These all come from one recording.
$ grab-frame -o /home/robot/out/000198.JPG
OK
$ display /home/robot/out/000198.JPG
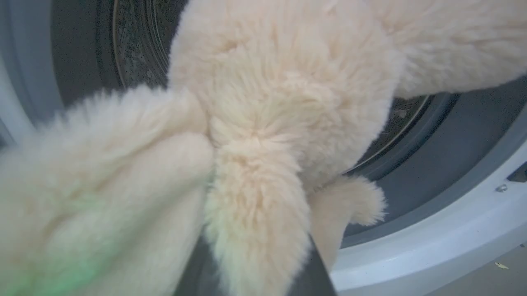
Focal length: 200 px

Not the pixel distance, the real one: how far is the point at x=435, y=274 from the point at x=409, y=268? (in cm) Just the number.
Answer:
2.6
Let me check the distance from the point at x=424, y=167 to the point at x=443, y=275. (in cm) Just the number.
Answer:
13.5
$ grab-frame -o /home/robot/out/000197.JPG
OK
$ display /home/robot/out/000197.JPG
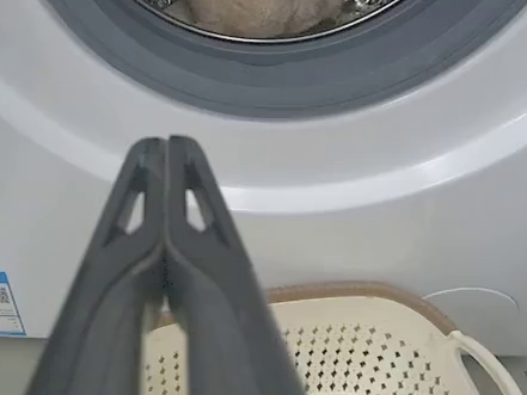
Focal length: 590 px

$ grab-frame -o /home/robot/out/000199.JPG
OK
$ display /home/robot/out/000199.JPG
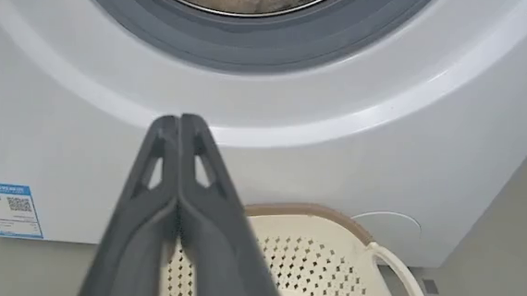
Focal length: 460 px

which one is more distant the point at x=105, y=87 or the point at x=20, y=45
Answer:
point at x=105, y=87
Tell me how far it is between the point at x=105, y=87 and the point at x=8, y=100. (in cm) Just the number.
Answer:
9.4
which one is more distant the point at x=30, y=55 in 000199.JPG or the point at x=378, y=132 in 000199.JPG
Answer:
point at x=378, y=132 in 000199.JPG
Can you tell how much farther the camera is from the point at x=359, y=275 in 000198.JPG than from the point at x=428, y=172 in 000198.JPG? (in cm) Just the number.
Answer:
5.8
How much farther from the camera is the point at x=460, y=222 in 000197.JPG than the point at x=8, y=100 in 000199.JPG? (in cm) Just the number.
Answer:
8.5
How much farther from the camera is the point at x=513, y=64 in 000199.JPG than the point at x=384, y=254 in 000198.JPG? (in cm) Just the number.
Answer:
18.6
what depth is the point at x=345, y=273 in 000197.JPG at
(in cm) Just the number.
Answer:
52.2
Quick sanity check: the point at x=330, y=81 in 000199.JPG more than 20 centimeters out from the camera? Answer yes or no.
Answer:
Yes
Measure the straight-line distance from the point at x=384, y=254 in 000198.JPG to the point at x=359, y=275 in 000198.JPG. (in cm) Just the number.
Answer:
5.1
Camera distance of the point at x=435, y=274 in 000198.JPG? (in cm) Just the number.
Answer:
22.0
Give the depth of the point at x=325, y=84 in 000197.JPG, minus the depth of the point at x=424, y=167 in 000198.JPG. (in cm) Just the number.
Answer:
20.9
